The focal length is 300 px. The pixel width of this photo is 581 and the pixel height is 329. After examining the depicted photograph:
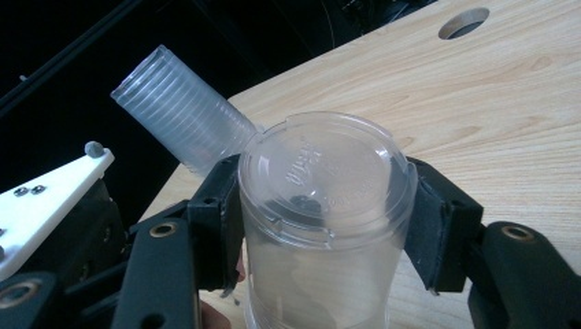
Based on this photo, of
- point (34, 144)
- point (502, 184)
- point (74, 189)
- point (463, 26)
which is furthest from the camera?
point (34, 144)

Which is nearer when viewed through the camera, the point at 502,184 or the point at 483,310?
the point at 483,310

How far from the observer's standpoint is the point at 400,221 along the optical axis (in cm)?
8.6

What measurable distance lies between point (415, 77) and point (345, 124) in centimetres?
23.8

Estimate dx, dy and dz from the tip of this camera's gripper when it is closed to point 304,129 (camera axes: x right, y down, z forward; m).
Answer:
(-0.003, -0.022, 0.005)

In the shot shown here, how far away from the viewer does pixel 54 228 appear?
0.114m

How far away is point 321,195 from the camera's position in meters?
0.090

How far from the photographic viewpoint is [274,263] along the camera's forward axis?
0.091 m

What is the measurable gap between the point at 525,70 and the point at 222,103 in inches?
9.21

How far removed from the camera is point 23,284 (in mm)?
56

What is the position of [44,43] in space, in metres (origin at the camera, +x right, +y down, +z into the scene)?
(-0.757, -0.376, 0.914)

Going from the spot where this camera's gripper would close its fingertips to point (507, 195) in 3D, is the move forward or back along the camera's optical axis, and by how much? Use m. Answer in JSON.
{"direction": "forward", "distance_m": 0.067}

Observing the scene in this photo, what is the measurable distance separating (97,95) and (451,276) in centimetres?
116.8

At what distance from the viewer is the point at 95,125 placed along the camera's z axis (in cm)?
98.4

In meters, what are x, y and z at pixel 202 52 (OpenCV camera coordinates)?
(-0.409, -0.526, 1.391)

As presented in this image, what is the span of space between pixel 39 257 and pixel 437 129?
264 mm

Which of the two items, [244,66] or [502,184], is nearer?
[502,184]

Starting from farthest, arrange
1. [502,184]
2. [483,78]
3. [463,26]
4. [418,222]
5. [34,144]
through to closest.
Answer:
[34,144] → [463,26] → [483,78] → [502,184] → [418,222]

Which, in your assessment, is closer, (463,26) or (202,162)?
(202,162)

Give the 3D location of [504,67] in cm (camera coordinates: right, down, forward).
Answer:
(17.8, -8.0, 24.4)

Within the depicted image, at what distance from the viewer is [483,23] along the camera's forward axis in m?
0.298

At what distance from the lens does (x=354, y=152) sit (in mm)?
102

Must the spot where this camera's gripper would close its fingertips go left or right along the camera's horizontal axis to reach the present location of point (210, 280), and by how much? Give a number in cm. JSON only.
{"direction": "left", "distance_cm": 3.2}

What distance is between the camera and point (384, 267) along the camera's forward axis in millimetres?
95

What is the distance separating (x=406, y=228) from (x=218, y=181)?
60 millimetres

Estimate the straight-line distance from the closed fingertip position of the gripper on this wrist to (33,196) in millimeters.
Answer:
114

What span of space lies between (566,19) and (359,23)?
64.17 inches
